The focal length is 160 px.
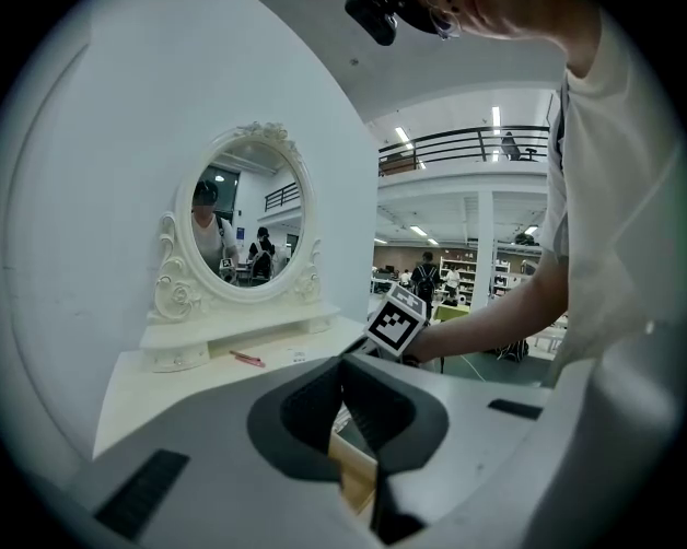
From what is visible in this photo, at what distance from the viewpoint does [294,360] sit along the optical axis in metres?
0.471

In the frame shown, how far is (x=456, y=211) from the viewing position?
3.277 meters

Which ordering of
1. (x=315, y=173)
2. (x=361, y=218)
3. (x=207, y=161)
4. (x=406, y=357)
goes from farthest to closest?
1. (x=361, y=218)
2. (x=315, y=173)
3. (x=207, y=161)
4. (x=406, y=357)

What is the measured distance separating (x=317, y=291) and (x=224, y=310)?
42.7cm

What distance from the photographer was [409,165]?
2.844 metres

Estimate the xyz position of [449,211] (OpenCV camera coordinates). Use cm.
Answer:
(246.9, -147.1, 338.7)

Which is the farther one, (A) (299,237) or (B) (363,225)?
(B) (363,225)

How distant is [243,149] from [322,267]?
62.2 cm

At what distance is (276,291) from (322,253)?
304 millimetres

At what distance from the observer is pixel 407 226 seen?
4576mm

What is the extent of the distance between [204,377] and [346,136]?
4.356ft

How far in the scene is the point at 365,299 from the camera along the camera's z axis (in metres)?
1.203

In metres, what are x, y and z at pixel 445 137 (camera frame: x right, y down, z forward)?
(2.063, -2.754, 2.465)

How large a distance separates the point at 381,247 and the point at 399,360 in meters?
5.501

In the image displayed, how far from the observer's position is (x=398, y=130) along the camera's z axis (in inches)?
133.90

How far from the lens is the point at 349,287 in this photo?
3.402 ft

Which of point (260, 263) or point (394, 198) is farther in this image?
point (394, 198)

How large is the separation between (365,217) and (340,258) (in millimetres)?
395

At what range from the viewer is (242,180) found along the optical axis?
511 millimetres

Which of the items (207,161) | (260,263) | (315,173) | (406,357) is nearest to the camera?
(406,357)

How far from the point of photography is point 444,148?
252.7cm

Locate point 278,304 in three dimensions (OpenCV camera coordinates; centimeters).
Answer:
(-27.0, 12.5, 65.5)

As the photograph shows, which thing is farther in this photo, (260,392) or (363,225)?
(363,225)
